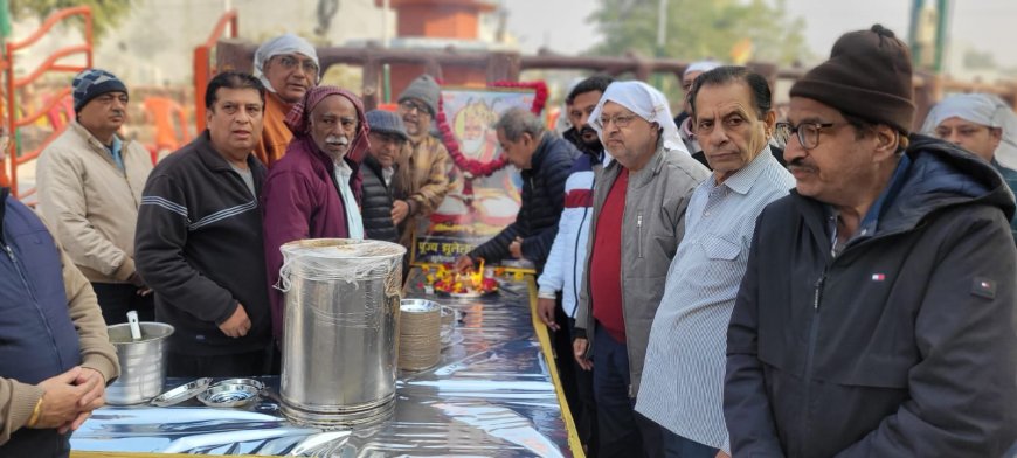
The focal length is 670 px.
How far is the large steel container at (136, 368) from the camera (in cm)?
219.9
